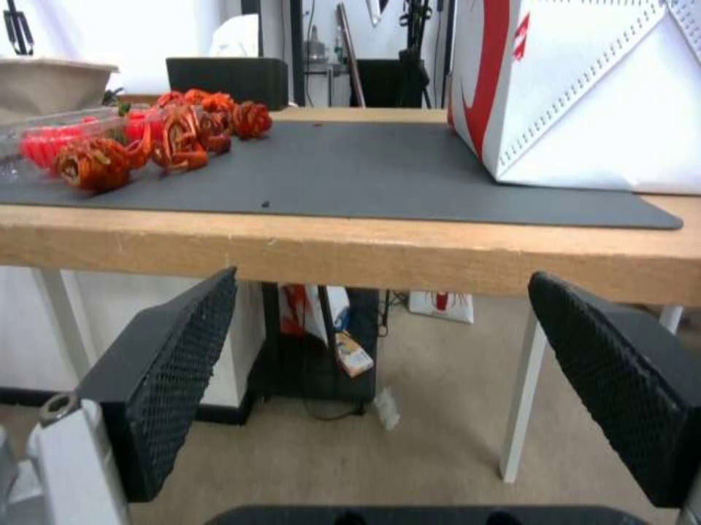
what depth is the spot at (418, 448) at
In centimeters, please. Approx. 104.6 cm.
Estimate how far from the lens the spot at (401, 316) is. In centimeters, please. Approx. 158.6 cm.
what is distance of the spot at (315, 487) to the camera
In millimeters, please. Approx. 952 mm.
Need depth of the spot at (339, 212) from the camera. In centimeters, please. Approx. 22.4 cm.
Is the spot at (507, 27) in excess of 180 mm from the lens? Yes.
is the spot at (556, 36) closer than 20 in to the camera Yes.
